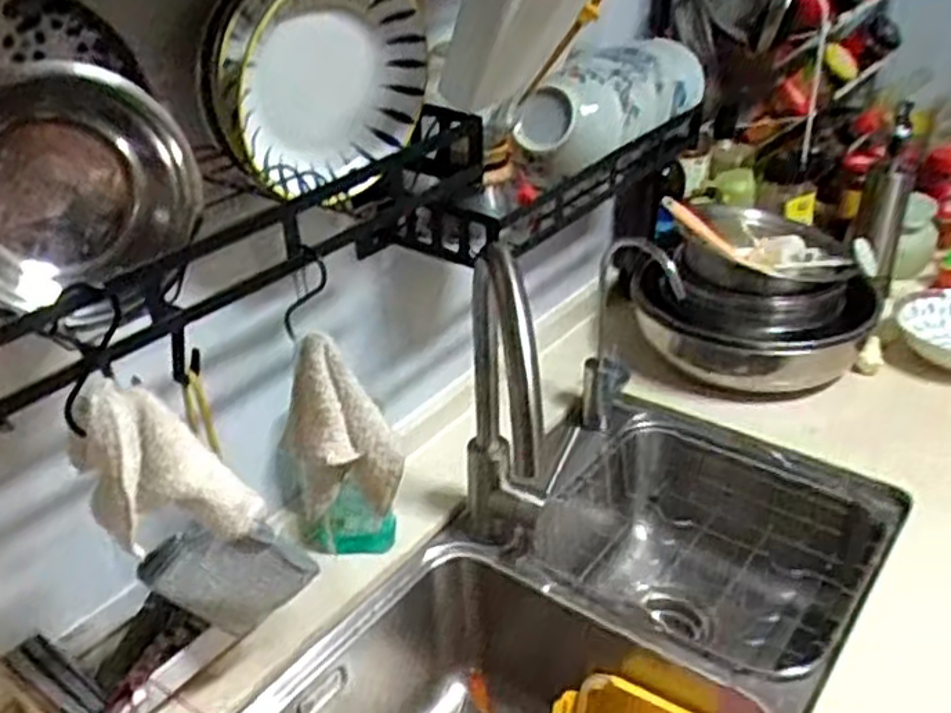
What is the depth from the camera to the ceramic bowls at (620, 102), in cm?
100.5
